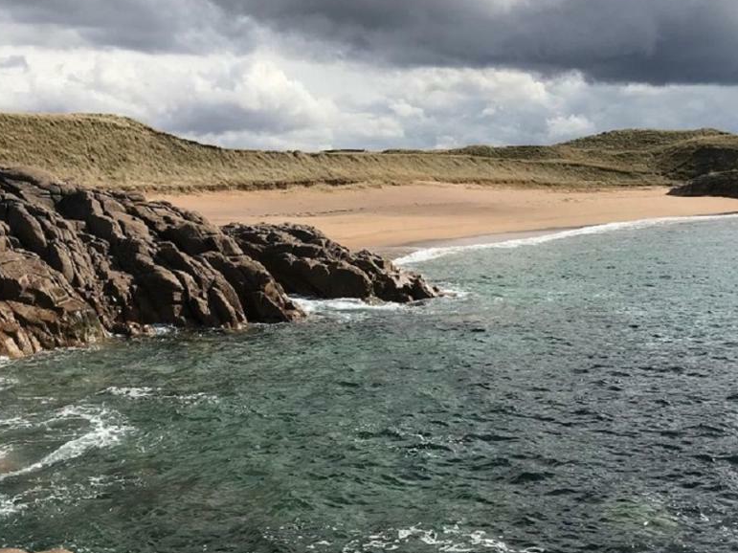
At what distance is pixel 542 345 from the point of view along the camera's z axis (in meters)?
34.9

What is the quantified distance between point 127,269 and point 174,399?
1548 centimetres

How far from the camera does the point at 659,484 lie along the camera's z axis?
20221mm

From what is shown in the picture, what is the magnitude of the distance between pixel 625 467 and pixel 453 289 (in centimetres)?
2989

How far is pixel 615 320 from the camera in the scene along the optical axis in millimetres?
40358

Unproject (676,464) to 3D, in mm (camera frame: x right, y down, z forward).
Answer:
(7756, 4767, 21459)

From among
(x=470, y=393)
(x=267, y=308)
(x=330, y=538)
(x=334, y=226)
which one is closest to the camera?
(x=330, y=538)

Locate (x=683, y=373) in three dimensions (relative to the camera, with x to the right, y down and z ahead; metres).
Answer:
(11.16, 3.47, 30.33)

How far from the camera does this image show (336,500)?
19236mm

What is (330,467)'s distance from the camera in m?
21.3

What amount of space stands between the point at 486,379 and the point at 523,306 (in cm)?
1510

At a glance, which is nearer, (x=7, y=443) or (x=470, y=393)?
(x=7, y=443)

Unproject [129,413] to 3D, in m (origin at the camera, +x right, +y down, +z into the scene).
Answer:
(-7.41, 4.25, 25.66)

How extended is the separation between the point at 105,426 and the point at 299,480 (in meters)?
7.27

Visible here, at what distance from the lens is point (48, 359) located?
3276 centimetres

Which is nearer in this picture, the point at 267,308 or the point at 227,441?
the point at 227,441

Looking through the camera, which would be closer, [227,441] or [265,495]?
[265,495]

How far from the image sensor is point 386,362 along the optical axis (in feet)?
106

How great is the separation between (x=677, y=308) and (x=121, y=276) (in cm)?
2785

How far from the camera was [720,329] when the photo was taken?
38.0 metres

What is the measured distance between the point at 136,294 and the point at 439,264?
28438 millimetres

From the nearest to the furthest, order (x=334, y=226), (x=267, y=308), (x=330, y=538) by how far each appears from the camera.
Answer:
1. (x=330, y=538)
2. (x=267, y=308)
3. (x=334, y=226)

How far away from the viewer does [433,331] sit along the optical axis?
1505 inches
